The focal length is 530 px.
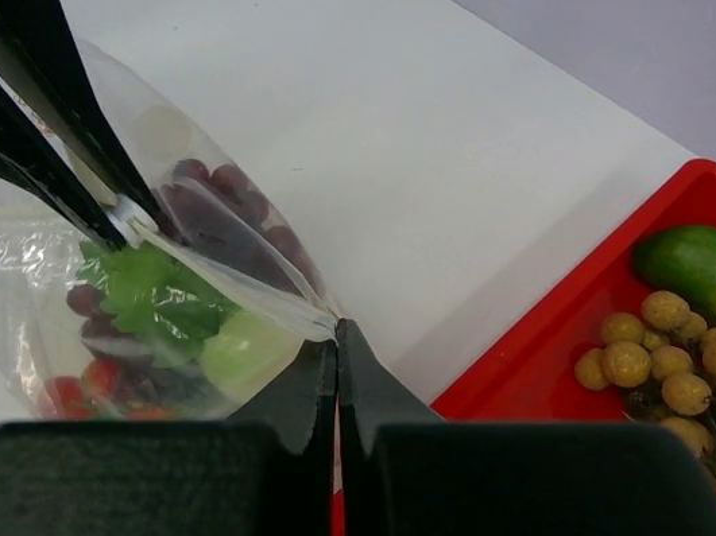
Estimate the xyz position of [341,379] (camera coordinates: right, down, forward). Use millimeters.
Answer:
(-3, 21, 100)

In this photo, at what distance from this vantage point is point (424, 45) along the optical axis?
0.549 meters

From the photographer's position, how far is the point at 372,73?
518 mm

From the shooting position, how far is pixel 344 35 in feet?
1.786

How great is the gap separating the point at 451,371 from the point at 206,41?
1.304ft

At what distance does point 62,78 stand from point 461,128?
1.350 ft

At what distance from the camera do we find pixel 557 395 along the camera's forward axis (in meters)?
0.363

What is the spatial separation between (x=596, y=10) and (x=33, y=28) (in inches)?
20.35

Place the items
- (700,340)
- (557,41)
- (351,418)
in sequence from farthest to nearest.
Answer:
(557,41)
(700,340)
(351,418)

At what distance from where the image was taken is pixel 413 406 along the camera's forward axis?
0.087 metres

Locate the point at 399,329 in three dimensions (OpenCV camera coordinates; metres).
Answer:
(0.030, 0.044, 0.380)

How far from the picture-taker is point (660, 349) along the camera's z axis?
1.087 ft

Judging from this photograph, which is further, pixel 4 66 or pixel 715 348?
pixel 715 348

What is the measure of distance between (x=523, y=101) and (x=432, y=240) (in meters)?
0.200

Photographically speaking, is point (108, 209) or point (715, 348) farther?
point (715, 348)

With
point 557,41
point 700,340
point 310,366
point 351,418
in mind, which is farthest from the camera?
point 557,41

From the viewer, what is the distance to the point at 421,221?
431mm

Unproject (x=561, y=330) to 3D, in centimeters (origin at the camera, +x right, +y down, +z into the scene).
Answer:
(14.8, 4.6, 38.8)

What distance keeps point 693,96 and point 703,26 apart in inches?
2.41

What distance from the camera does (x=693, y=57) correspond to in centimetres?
46.2

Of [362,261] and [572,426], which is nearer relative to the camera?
[572,426]

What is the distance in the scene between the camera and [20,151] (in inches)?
4.96

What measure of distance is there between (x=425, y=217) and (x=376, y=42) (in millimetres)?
225
